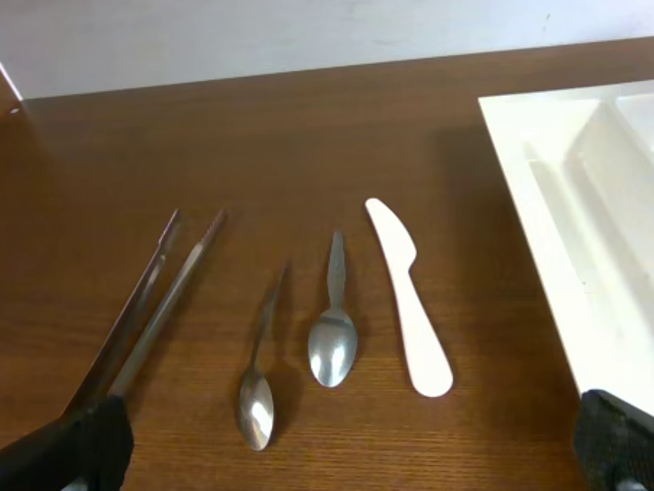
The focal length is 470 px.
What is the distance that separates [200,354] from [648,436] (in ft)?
0.861

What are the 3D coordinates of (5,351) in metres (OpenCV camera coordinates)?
(-0.216, 0.071, 0.326)

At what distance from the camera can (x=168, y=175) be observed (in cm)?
46.1

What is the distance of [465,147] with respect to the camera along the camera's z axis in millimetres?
415

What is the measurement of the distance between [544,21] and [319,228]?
39.2 cm

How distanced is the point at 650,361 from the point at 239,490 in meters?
0.223

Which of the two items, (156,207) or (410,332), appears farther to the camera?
(156,207)

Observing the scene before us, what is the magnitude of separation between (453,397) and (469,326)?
4.8cm

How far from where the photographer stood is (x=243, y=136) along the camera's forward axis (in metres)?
0.495

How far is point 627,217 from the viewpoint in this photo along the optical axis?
302 millimetres

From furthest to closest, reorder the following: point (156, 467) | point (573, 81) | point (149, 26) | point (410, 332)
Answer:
point (149, 26) → point (573, 81) → point (410, 332) → point (156, 467)

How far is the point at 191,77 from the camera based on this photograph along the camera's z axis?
62.9cm

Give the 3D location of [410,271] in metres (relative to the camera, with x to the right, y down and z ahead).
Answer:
(0.057, 0.018, 0.316)

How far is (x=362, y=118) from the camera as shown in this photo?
484 mm

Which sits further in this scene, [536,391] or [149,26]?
[149,26]

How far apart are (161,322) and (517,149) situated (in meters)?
0.271

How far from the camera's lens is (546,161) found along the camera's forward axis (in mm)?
373

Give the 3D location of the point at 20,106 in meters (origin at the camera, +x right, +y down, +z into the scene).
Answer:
(-0.413, -0.188, 0.660)

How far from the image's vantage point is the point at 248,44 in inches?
23.27

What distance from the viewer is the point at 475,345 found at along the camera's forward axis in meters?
0.265

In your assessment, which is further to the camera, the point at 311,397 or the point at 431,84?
the point at 431,84

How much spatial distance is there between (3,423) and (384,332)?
229 mm

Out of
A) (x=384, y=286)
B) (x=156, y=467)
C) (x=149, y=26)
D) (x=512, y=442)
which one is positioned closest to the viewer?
(x=512, y=442)
